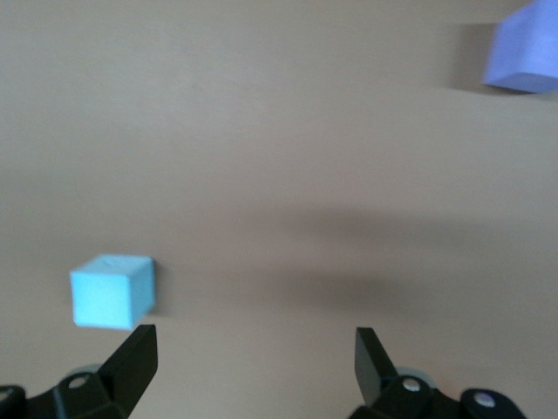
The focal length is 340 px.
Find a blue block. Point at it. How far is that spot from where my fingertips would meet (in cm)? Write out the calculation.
Where the fingertips would meet: pixel (258, 333), depth ≈ 16.4 cm
Blue block: pixel (113, 287), depth ≈ 34.0 cm
Ahead = object depth − fingertip depth = 34.0 − 16.4 = 17.6 cm
Right of the fingertips ≈ -15.9 cm
Down from the fingertips ≈ 1.8 cm
Straight-line distance = √(ahead² + right² + down²) = √(17.6² + (-15.9)² + 1.8²) = 23.8 cm
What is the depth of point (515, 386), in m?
0.41
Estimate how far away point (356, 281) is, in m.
0.40
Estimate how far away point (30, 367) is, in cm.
43.2
